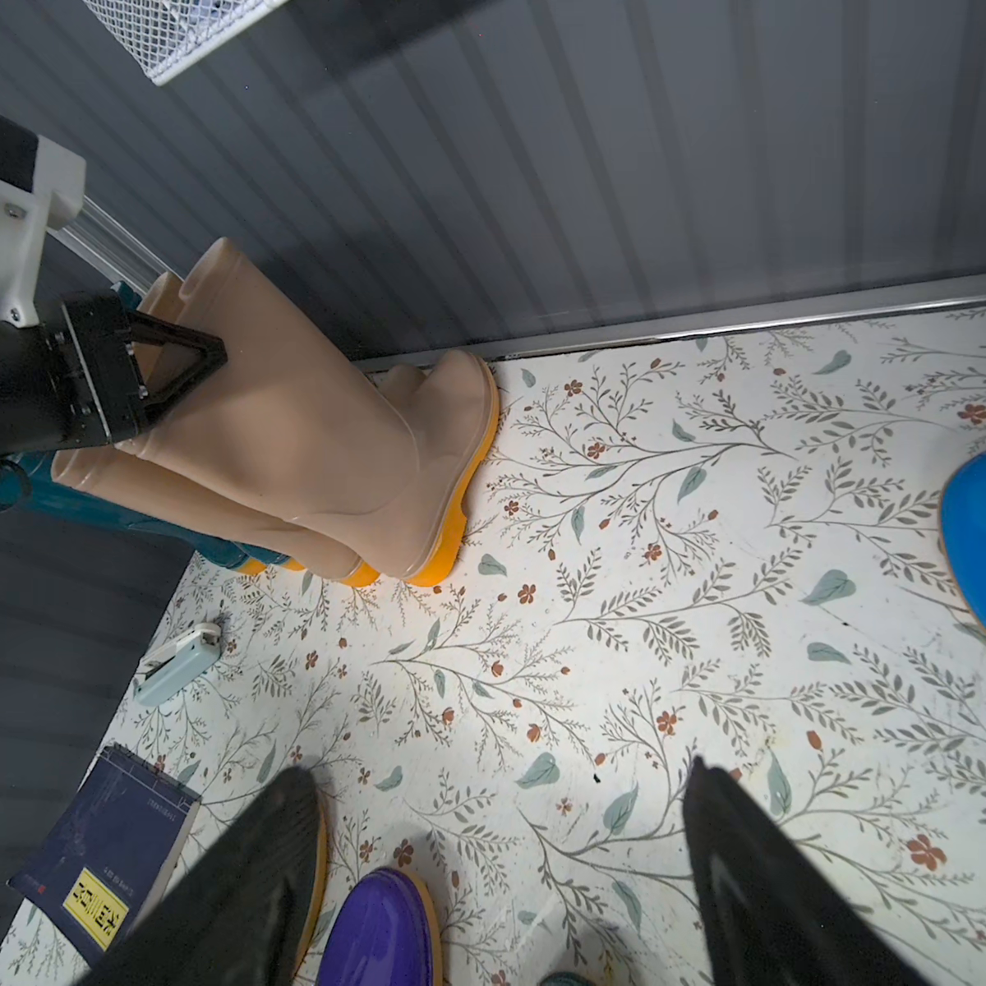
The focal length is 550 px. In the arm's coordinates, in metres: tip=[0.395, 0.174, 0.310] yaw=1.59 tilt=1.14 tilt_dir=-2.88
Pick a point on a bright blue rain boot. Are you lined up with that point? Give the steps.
Bright blue rain boot: at (381, 946)
Spot straight below the gripper: (752, 873)
Gap right in the image ≈ -0.224 m
Gap up in the image ≈ -0.036 m
Image right, in the arm's axes = (cos(yaw), sin(yaw)) = (cos(1.59), sin(1.59)) = (-0.019, 1.000)
Image up, in the arm's axes = (-sin(yaw), cos(yaw)) = (-1.000, -0.019)
Move = gap right · image right + gap up · image up = -0.224 · (-0.019, 1.000) + (-0.036) · (-1.000, -0.019) = (0.040, -0.223) m
New position = tip + move = (0.395, 0.174) + (0.040, -0.223) = (0.435, -0.049) m
Distance to move = √(0.040² + (-0.223)²) = 0.227 m
Lined up (within 0.02 m)? 0.227 ≥ 0.02, so no
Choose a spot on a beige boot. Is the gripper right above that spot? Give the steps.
Beige boot: at (283, 433)
Spot straight below the gripper: (752, 873)
Gap right in the image ≈ -0.207 m
Gap up in the image ≈ 0.214 m
Image right, in the arm's axes = (cos(yaw), sin(yaw)) = (cos(1.59), sin(1.59)) = (-0.019, 1.000)
Image up, in the arm's axes = (-sin(yaw), cos(yaw)) = (-1.000, -0.019)
Move = gap right · image right + gap up · image up = -0.207 · (-0.019, 1.000) + 0.214 · (-1.000, -0.019) = (-0.210, -0.211) m
New position = tip + move = (0.395, 0.174) + (-0.210, -0.211) = (0.185, -0.037) m
Distance to move = √((-0.210)² + (-0.211)²) = 0.298 m
Lined up (within 0.02 m)? 0.298 ≥ 0.02, so no
